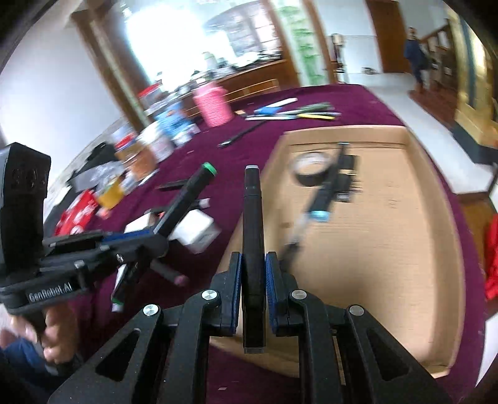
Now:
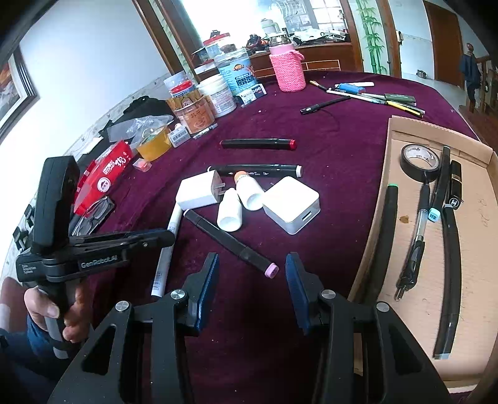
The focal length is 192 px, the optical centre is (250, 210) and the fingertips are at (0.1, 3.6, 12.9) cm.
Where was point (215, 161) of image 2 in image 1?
[154, 204]
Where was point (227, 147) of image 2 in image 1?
[162, 191]
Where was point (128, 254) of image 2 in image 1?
[86, 280]
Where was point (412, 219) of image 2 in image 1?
[296, 223]
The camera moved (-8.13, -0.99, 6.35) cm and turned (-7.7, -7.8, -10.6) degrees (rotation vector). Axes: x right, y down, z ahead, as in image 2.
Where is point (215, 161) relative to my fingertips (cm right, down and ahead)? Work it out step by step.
Same point in image 1: (154, 204)
Lens distortion: too large to triangulate
Depth: about 32.5 cm
Right of the camera: about -6.1 cm
Down from the camera: about -8.5 cm
From the fingertips = (right, down, depth) - fingertips = (-6.1, -8.5, 32.5) - (0.1, 3.6, 12.9) = (-6.2, -12.1, 19.6) cm
Between the fingers? no
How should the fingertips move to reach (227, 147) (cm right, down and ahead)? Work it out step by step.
Same point in image 1: (162, 191)
Lens distortion: too large to triangulate
Depth: about 34.0 cm
Right of the camera: about -4.3 cm
Down from the camera: about -11.6 cm
From the fingertips = (right, down, depth) - fingertips = (-4.3, -11.6, 34.0) - (0.1, 3.6, 12.9) = (-4.4, -15.2, 21.1) cm
Between the fingers? no
